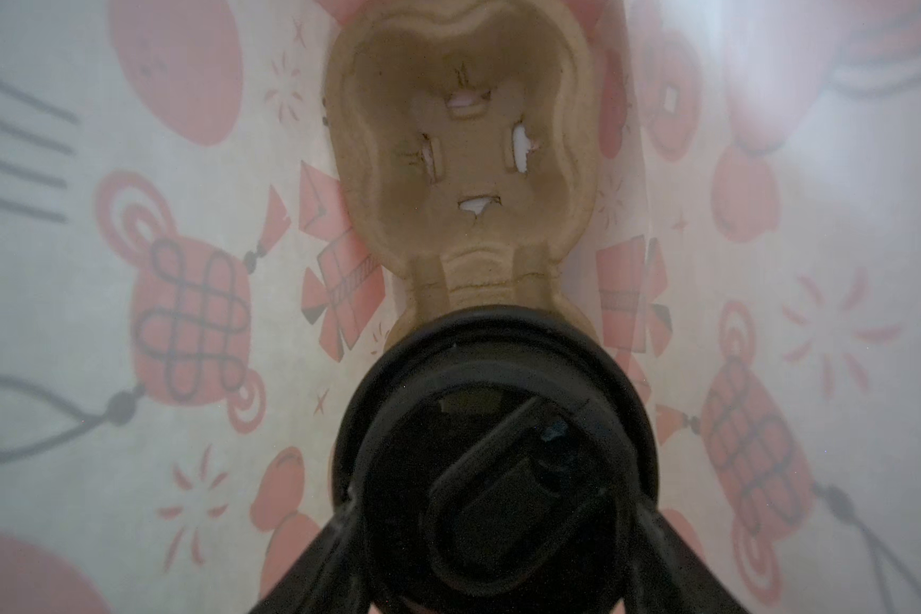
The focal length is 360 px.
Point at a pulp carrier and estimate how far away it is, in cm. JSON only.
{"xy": [386, 161], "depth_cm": 15.3}
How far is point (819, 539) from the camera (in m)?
0.071
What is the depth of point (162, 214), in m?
0.076
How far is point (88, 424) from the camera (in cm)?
6.1
